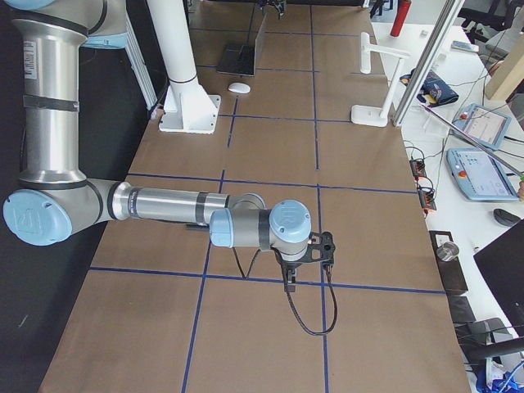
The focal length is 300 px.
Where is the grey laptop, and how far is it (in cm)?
(239, 60), 173.8 cm
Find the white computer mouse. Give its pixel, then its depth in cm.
(238, 88), 157.4 cm
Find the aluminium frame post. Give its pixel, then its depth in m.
(449, 12), 1.018 m
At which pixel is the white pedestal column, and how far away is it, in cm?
(188, 107), 138.1 cm
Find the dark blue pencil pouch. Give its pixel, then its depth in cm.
(435, 90), 171.6 cm
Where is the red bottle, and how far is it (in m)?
(401, 12), 2.013 m
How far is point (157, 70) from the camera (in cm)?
127.9
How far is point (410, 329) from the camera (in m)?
0.929
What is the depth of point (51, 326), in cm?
101.5
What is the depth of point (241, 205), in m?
0.631
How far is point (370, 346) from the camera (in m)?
0.901
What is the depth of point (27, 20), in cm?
50.5
